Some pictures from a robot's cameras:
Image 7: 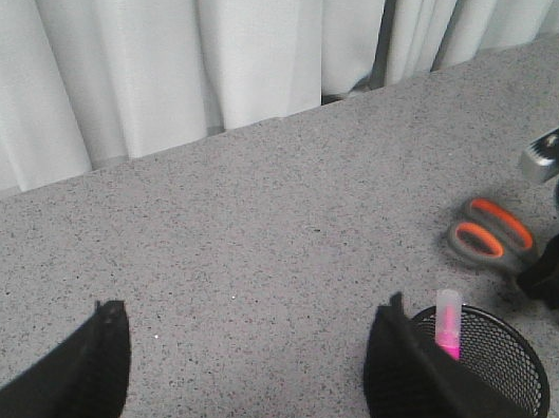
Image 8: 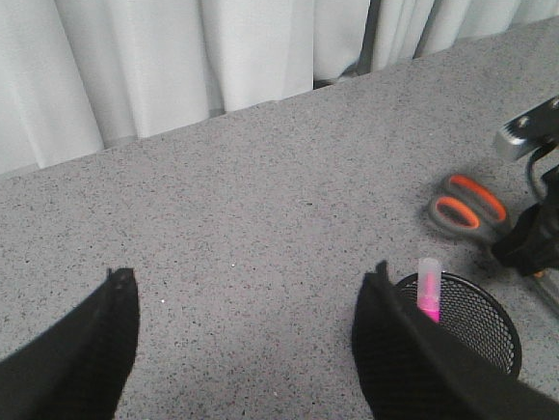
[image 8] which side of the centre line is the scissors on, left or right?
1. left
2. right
2.
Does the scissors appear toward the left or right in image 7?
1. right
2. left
1.
